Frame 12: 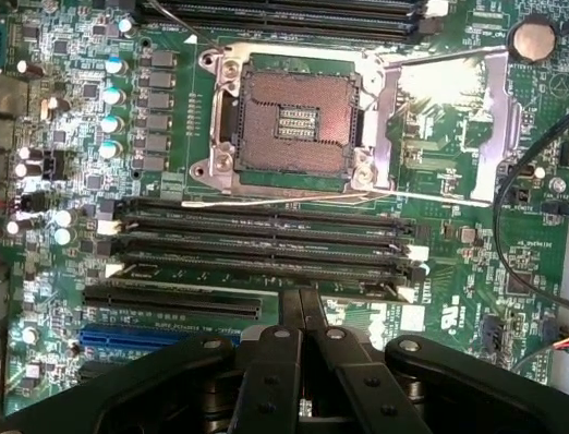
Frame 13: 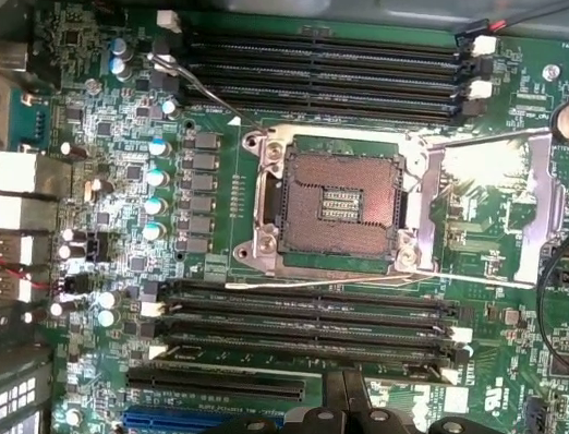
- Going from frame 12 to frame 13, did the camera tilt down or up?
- up
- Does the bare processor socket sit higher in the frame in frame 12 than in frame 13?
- yes
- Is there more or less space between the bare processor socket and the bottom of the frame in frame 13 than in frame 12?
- less
